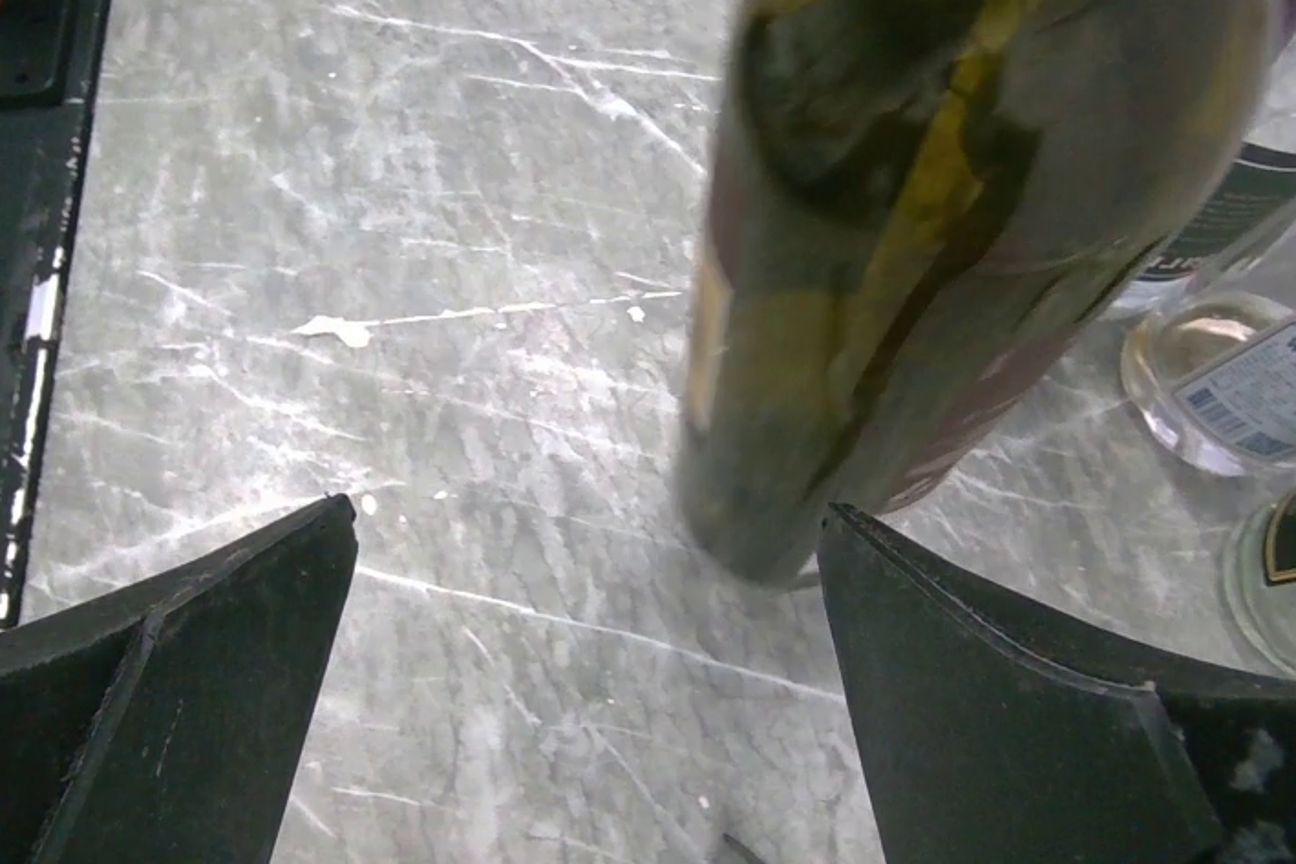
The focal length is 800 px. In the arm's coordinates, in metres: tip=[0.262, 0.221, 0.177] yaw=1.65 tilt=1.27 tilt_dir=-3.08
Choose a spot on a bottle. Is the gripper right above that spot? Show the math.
Bottle: at (982, 134)
Going straight down, the gripper lands at: (582, 642)
Offset right in the picture ≈ 0.052 m
Offset up in the picture ≈ 0.033 m
Picture right, in the arm's axes = (cos(yaw), sin(yaw)) = (cos(1.65), sin(1.65)) = (-0.079, 0.997)
Picture up, in the arm's axes = (-sin(yaw), cos(yaw)) = (-0.997, -0.079)
Move = offset right * picture right + offset up * picture up = 0.052 * (-0.079, 0.997) + 0.033 * (-0.997, -0.079) = (-0.037, 0.049) m
Goal = tip + move = (0.262, 0.221) + (-0.037, 0.049) = (0.225, 0.270) m
Distance to move = sqrt((-0.037)^2 + 0.049^2) = 0.061 m
Lined up (within 0.02 m)? 0.061 >= 0.02, so no
